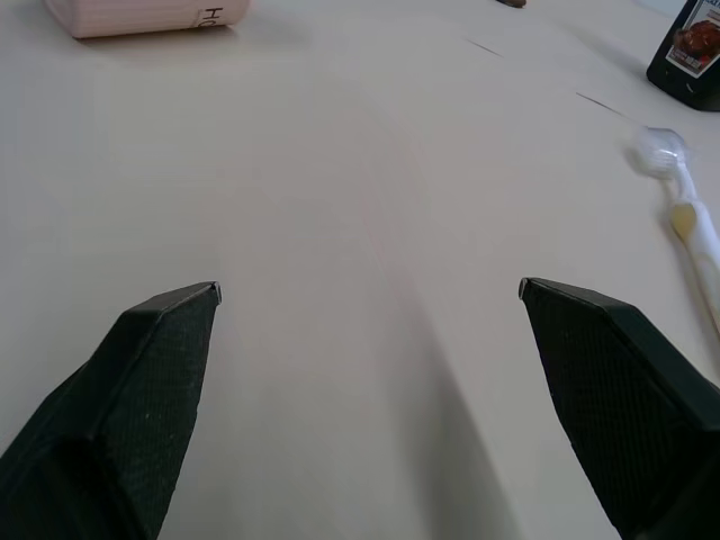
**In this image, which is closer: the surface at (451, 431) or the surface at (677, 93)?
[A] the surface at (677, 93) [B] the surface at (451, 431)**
[B] the surface at (451, 431)

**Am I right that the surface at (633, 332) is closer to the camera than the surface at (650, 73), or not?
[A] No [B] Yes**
[B] Yes

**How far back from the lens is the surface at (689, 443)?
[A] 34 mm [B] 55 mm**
[B] 55 mm

